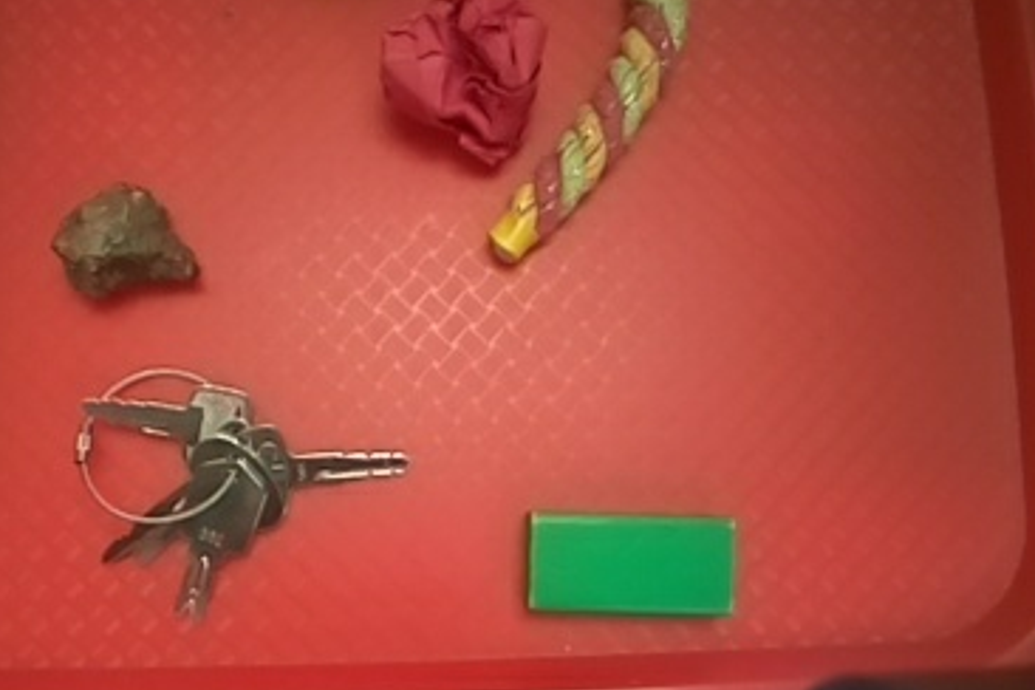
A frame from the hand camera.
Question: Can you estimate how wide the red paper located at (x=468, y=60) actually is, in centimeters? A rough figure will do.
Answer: 5

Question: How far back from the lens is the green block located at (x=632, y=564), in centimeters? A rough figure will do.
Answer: 28

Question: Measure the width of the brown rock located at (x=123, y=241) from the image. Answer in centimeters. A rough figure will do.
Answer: 3

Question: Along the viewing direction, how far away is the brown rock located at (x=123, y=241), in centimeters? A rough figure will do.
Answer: 27

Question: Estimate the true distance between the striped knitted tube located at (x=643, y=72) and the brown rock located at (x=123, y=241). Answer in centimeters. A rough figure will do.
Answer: 16

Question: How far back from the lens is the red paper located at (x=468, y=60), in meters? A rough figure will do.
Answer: 0.26

